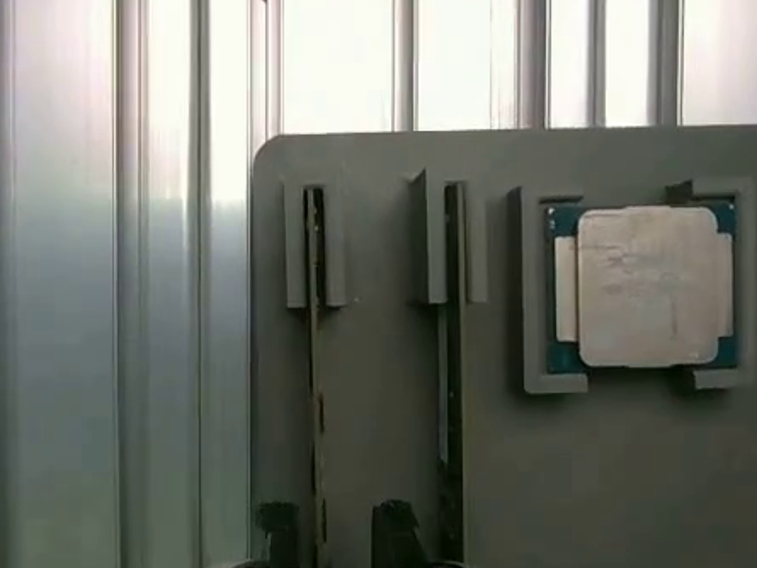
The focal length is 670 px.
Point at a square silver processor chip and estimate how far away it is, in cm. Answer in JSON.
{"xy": [657, 266], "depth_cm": 18.1}
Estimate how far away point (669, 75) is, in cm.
20.0
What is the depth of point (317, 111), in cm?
20.0
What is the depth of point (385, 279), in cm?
19.5
